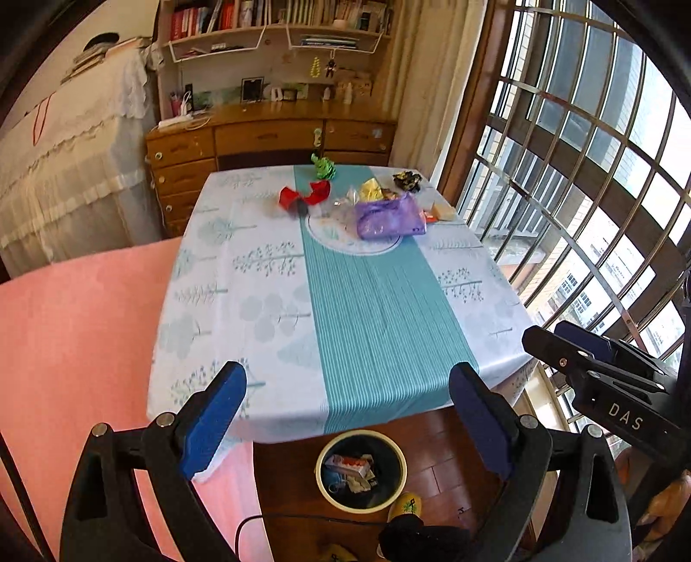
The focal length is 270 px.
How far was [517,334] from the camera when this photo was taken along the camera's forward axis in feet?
1.327

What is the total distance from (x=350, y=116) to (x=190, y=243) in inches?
37.16

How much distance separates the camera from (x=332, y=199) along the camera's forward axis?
1.950 feet

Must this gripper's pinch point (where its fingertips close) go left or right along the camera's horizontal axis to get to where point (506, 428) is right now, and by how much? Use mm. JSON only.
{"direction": "right", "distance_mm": 51}

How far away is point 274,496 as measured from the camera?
0.674 m

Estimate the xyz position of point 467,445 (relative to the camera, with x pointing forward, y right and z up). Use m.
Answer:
(0.855, 0.496, -0.612)

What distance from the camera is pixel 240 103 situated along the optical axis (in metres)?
1.145

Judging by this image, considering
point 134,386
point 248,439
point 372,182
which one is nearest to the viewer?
point 248,439

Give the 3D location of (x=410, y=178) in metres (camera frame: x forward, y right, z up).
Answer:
(0.639, 0.173, 0.298)

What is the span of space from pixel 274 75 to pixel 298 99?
21.3 centimetres

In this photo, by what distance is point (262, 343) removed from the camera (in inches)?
13.53

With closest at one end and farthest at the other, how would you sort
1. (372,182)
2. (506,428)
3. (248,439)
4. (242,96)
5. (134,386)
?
(506,428) → (248,439) → (134,386) → (372,182) → (242,96)

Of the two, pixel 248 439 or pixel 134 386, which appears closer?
pixel 248 439

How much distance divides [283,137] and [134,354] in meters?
1.019

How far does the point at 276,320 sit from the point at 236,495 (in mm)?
326

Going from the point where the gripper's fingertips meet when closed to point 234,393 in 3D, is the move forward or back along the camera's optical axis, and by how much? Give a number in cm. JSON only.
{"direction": "back", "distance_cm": 3.2}

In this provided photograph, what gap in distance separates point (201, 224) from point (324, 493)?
69.7cm

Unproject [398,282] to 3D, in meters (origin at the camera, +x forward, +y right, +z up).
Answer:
(0.448, 0.093, 0.016)

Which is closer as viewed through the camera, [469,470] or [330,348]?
[330,348]

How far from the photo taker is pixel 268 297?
0.396 metres

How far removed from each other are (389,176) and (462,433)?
98.7 centimetres

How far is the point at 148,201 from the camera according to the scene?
3.433ft

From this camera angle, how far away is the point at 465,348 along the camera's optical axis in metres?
0.376

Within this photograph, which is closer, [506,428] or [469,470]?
[506,428]

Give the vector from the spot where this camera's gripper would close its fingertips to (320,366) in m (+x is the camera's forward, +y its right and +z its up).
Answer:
(0.204, -0.030, -0.061)

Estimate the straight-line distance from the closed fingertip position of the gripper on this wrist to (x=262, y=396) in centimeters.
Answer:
21.4

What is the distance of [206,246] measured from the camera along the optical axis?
0.451 metres
